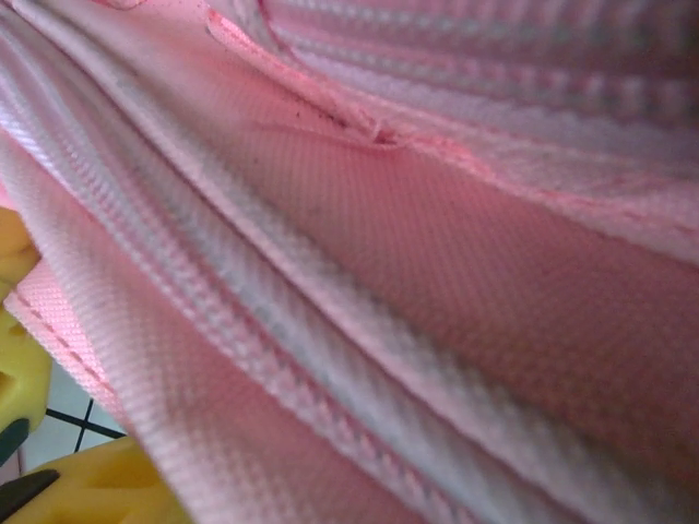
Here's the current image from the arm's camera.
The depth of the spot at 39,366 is 9 cm.
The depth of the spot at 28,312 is 7 cm.
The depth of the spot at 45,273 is 8 cm.
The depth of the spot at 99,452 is 7 cm.
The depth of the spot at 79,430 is 24 cm.
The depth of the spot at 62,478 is 6 cm.
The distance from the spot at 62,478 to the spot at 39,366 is 3 cm.
